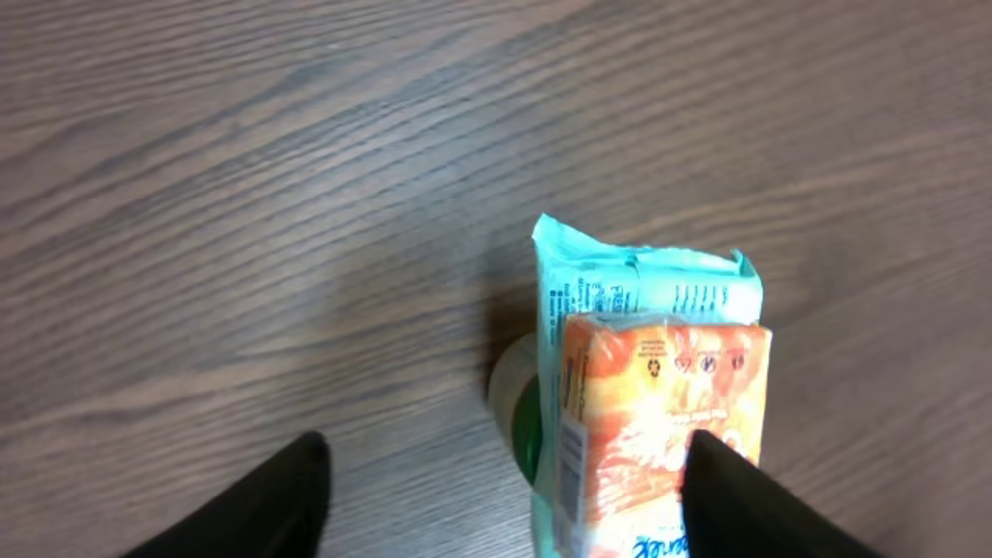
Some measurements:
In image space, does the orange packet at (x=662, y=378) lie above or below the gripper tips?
Above
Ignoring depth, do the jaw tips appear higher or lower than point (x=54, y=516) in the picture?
Higher
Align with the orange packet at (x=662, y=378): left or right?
right
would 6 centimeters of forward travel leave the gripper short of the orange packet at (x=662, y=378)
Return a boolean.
False
